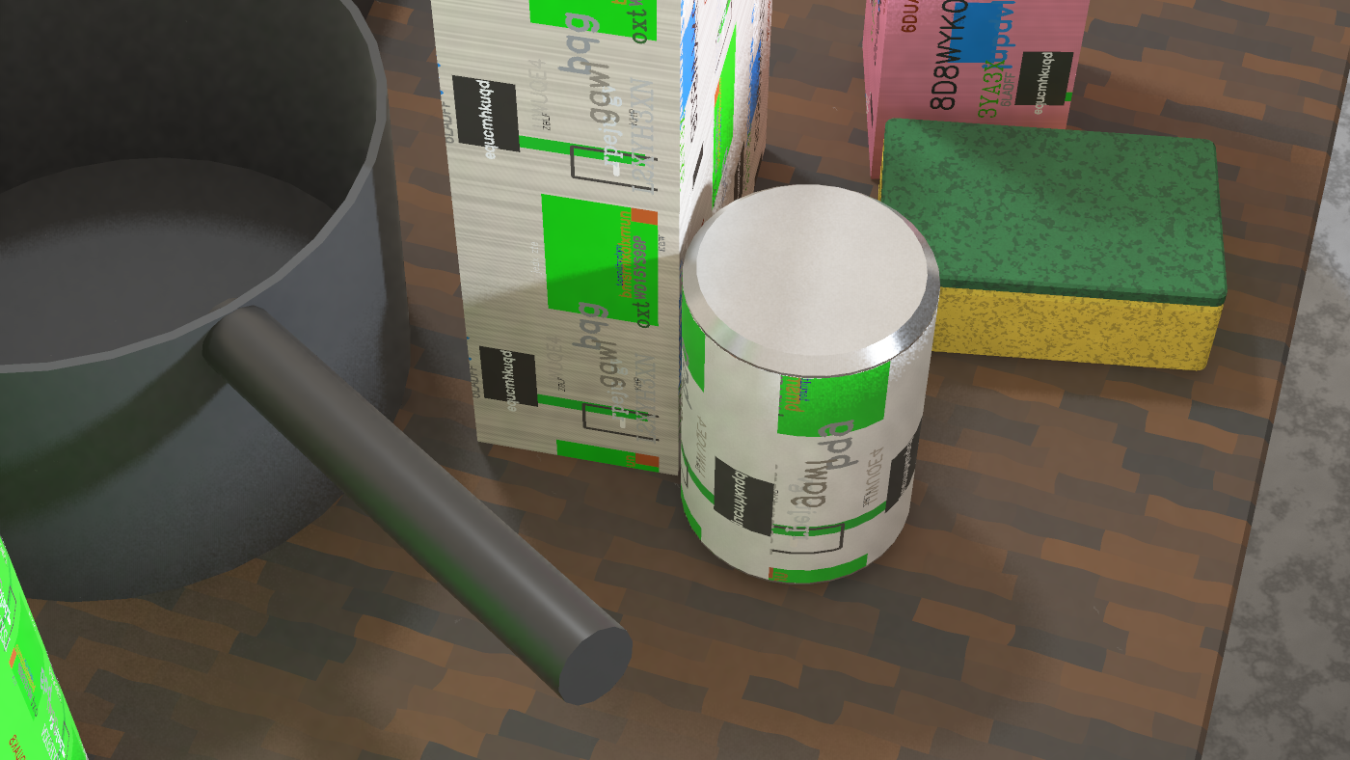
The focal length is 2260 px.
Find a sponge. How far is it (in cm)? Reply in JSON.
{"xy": [1065, 239], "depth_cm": 74.7}
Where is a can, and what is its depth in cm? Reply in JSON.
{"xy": [803, 380], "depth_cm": 62.5}
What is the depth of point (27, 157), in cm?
80.5
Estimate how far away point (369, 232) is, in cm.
67.4
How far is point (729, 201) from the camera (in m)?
0.75
